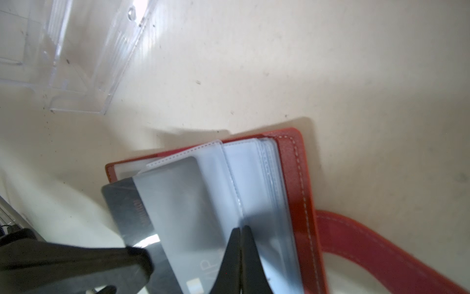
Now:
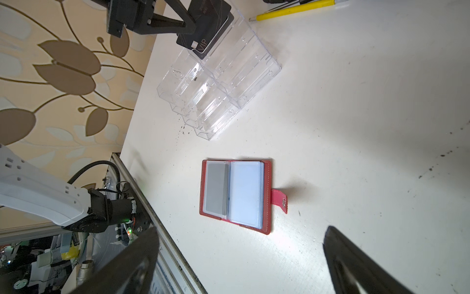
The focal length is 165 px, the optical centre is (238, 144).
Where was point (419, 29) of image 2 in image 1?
out of view
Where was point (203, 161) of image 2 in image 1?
[110, 162]
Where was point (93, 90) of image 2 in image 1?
out of view
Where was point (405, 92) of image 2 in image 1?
out of view
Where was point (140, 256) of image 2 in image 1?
on the gripper
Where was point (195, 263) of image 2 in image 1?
out of view
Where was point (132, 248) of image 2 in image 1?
on the gripper
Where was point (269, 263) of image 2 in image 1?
out of view
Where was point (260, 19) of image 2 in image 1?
out of view
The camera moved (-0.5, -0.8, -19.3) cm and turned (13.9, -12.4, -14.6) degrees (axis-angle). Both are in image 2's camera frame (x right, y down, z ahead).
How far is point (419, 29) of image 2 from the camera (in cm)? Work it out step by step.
Same point in image 1: out of view, so can't triangulate
Estimated depth: about 18.1 cm
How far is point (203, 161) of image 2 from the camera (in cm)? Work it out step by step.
Same point in image 1: (110, 162)
Lens distortion: small
Corrected for the turn = (110, 162) rotated by (-13.9, 12.4, 14.6) degrees = (151, 173)
Shift in x = 151 - 203 = -52 px
Pixels from centre = 151 - 238 = -87 px
Depth = (focal length * move right - pixels from centre * move ahead) / shift = (165 * (-0.5) - (-87) * (-19.3)) / (-52) = (-82.5 - 1679.1) / (-52) = -1761.6 / (-52) = 33.9 cm
